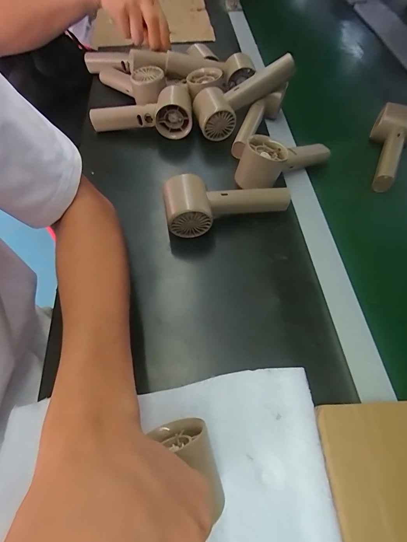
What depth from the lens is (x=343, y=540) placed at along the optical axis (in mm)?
217

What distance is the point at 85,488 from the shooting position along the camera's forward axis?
0.428ft

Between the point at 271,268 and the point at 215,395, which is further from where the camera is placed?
the point at 271,268

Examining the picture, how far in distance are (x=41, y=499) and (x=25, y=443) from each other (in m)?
0.153

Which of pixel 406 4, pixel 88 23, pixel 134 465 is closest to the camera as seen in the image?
pixel 134 465

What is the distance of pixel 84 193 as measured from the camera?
28.8 cm

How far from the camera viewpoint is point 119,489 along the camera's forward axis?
0.133 m

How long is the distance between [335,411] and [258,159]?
0.287m

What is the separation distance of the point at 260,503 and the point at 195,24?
91.4cm

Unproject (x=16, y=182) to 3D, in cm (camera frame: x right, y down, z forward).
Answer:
(-14.5, -6.9, 22.3)

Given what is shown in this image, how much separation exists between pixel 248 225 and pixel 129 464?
296 millimetres

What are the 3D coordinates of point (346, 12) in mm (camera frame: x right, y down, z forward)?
(424, -768, 854)

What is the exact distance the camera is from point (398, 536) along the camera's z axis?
214 millimetres

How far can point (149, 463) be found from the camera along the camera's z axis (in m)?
0.151

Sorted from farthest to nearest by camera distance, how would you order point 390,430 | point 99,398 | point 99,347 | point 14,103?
point 390,430 > point 14,103 > point 99,347 > point 99,398

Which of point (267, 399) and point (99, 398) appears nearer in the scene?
point (99, 398)

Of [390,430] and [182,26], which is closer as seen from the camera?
[390,430]

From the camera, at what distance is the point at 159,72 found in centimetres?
46.3

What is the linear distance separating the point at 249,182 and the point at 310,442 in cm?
31.0

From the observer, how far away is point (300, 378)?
0.901 ft

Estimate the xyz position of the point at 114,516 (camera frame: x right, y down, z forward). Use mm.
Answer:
(-38, 104, 122)

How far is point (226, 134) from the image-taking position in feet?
1.502

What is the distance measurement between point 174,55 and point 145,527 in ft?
1.941
